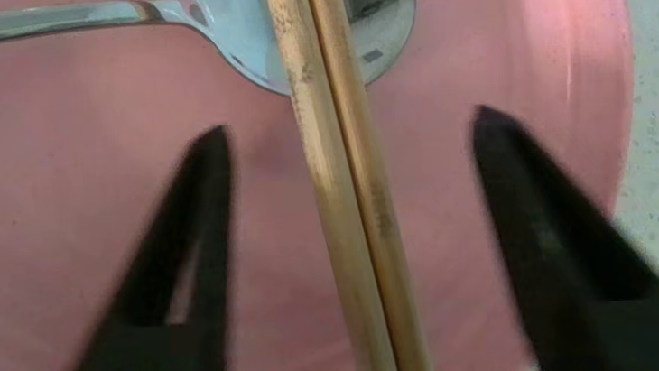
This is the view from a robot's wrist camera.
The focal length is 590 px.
From where this photo was taken, how far away is the point at [472, 78]?
170 mm
Compute the norm of the vector from the point at [645, 63] to the point at [472, 78].
85 mm
Depth ordering question: the point at [645, 63] in front of the point at [506, 71] relative to the camera?
No
What is the distance between the camera and the point at [435, 55]?
169 mm
Can you measure the point at [435, 55] to the point at [420, 10]?
14 mm
Where along the depth axis is the point at [420, 10], counting from the camera?
170 mm
